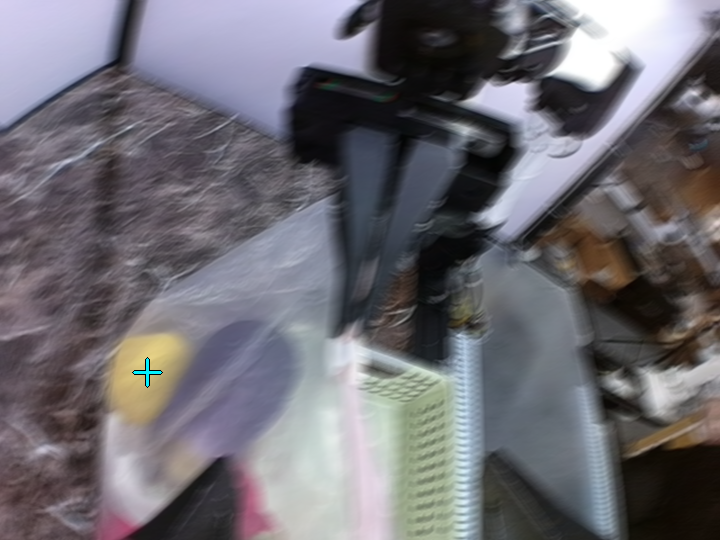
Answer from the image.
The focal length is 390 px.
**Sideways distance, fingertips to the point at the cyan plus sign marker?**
About 141 millimetres left.

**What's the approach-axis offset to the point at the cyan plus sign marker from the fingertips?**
That'd be 120 millimetres.

